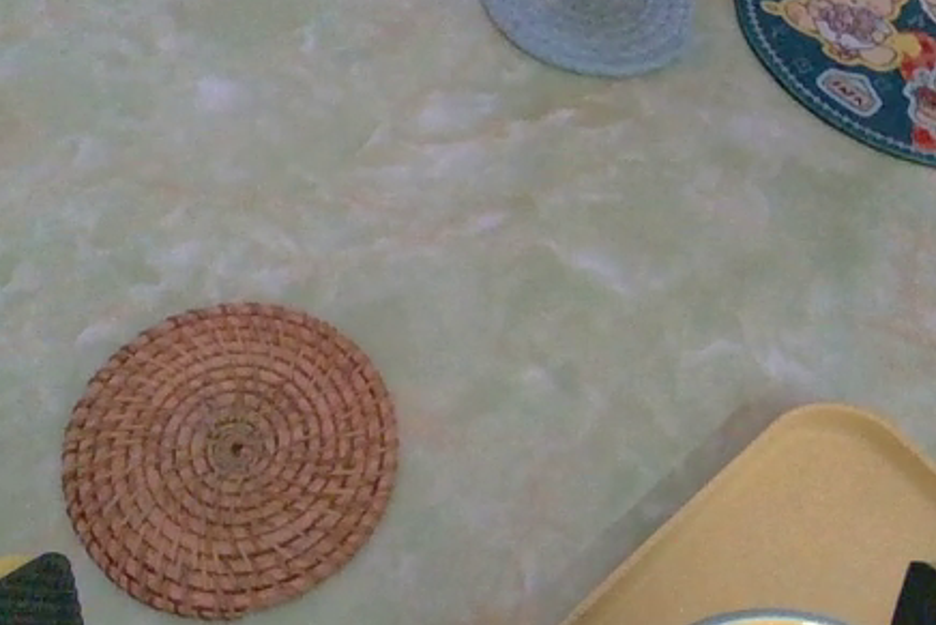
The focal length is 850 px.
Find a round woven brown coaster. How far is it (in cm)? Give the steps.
Location: (230, 441)
Edges: (79, 534), (381, 383)
Size in the image = sqrt((381 - 79)**2 + (534 - 383)**2) = 338 px
Actual size ~ 10.6 cm
Depth = focal length * actual size / size in the image = 850 * 10.6 / 338 = 26.7 cm
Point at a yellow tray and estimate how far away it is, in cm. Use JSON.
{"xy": [812, 522], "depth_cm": 28.8}
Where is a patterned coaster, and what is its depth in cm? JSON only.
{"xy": [917, 50], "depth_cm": 42.9}
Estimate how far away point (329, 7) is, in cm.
39.7
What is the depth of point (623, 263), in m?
0.340
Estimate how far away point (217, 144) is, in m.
0.347
